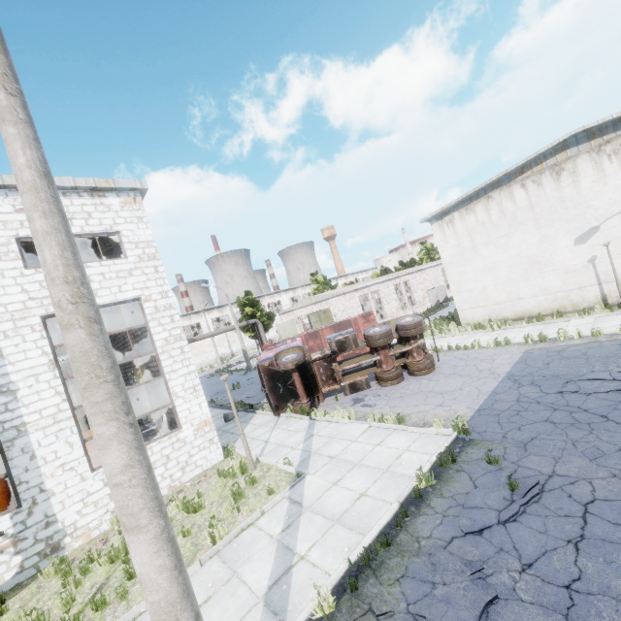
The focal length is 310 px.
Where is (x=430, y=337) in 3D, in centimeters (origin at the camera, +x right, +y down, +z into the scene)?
(838, 187, 2172)

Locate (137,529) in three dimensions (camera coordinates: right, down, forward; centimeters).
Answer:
(-168, 212, 300)

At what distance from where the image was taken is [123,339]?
63.5 ft

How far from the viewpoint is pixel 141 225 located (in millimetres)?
11961

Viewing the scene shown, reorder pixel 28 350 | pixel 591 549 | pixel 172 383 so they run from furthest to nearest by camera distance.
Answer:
pixel 172 383 > pixel 28 350 > pixel 591 549

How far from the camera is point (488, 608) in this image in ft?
14.0

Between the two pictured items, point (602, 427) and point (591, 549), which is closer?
point (591, 549)

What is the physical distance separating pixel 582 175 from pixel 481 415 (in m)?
14.5

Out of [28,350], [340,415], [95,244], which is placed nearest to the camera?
[28,350]

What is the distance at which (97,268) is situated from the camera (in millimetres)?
10773

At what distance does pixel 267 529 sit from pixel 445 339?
1670 centimetres

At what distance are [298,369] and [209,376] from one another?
93.1ft

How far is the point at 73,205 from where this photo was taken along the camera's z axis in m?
10.7

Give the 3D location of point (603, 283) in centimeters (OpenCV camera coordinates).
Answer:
(1505, -137, 1598)

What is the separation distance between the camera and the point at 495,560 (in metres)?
4.89

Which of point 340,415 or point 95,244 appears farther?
point 95,244

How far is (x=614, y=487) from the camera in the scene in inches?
217

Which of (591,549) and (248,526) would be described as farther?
(248,526)

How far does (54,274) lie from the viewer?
9.89 ft

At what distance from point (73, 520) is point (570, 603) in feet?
38.8

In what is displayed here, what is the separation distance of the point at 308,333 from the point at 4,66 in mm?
17487

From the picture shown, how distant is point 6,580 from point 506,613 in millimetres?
11715

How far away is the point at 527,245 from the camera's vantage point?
17891mm
